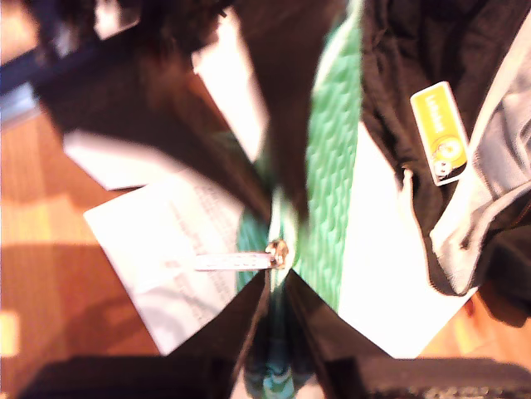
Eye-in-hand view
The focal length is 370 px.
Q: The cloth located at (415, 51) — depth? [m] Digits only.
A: 0.409
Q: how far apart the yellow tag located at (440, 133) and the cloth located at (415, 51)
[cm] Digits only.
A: 10.5
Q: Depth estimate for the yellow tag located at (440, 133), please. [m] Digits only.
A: 0.368
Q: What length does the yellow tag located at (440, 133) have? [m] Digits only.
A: 0.100
